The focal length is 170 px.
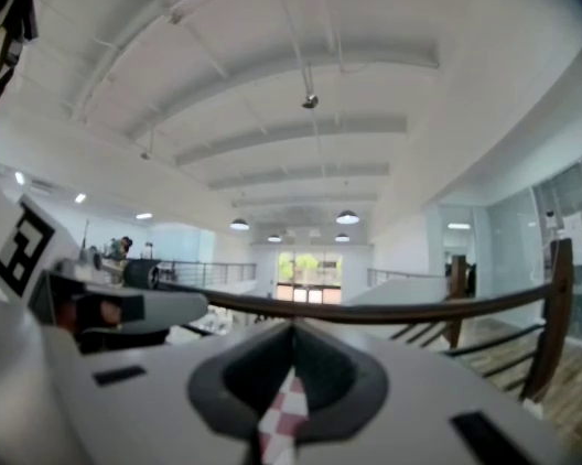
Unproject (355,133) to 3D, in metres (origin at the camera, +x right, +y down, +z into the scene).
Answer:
(1.263, -1.956, 2.900)

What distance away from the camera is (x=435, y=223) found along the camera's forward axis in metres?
2.59

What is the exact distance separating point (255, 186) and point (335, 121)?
127.67 inches

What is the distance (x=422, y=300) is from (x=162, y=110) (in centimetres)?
523.3

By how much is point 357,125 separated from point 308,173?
2.03m

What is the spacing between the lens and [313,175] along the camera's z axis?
4586 millimetres

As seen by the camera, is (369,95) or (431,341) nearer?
(431,341)

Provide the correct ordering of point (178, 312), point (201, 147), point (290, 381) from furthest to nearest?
point (201, 147) > point (290, 381) > point (178, 312)

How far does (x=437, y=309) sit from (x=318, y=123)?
3.57 meters

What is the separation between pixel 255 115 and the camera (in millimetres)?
2766

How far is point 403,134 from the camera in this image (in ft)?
8.89

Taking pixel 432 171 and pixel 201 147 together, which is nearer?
pixel 432 171

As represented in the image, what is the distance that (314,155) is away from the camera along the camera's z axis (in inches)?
157.19

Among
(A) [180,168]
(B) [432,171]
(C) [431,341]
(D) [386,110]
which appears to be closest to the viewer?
(C) [431,341]

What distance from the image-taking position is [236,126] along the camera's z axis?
309.9 cm

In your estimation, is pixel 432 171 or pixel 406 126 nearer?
pixel 432 171

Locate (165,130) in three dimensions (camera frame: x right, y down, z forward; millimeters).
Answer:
(-2777, -2306, 2870)

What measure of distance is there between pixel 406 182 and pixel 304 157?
2473 mm

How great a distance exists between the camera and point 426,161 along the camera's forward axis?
7.055 feet

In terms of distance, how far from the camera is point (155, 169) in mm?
3924

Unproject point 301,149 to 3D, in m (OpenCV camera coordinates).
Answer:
(0.250, -2.002, 3.763)

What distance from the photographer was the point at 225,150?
11.845 ft

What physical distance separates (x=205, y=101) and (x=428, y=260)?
4.81m
